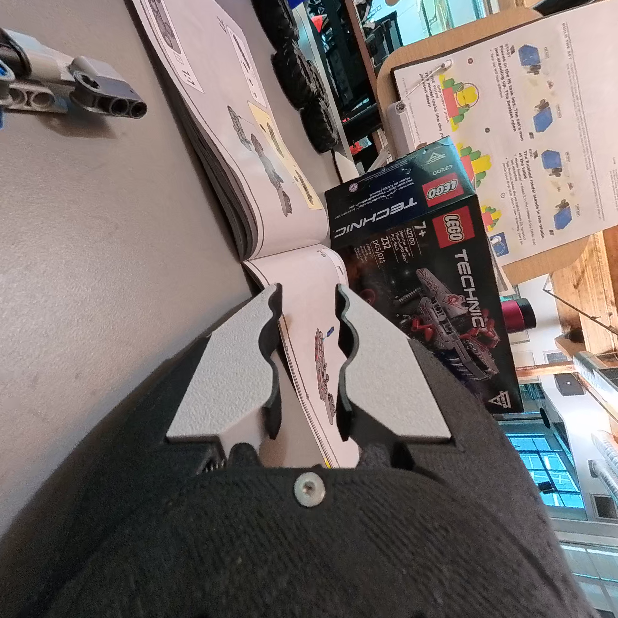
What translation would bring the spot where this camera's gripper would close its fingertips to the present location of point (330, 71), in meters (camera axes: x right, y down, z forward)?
(0.159, -1.746, 1.770)

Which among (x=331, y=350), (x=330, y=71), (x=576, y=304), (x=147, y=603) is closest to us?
(x=147, y=603)

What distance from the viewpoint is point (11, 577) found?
0.185 feet

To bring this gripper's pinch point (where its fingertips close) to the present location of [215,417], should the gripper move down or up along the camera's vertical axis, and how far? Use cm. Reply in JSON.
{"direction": "down", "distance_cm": 4.2}

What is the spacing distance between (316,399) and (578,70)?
21.04 inches

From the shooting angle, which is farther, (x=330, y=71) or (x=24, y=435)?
(x=330, y=71)

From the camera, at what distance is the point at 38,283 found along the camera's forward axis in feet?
0.237

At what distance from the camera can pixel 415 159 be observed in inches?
10.64

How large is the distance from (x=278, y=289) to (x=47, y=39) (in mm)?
119

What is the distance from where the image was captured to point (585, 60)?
33.8 cm

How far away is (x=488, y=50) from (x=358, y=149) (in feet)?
4.856

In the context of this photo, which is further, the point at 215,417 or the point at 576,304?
the point at 576,304

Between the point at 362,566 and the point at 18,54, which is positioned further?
the point at 18,54

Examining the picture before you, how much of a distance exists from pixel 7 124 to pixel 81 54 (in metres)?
0.050

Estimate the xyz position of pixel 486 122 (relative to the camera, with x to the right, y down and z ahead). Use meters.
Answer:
(0.234, -0.245, 0.340)

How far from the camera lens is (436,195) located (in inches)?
9.55

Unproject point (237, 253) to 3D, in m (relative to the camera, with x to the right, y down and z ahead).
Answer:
(-0.041, -0.032, 0.150)

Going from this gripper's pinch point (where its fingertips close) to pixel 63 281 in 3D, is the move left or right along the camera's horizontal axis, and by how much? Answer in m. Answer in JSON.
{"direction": "left", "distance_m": 0.073}

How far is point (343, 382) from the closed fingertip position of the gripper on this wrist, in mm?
85

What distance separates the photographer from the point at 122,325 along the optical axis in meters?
0.088

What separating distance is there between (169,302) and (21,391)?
0.161 feet

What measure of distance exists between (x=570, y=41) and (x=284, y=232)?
19.13 inches

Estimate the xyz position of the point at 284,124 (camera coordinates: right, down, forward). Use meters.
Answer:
(-0.025, -0.186, 0.262)

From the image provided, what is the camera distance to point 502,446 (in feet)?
0.200

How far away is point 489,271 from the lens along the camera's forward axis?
24.6 cm

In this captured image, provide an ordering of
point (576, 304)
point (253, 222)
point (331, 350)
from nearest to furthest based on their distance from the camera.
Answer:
point (253, 222)
point (331, 350)
point (576, 304)

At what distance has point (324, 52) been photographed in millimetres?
1931
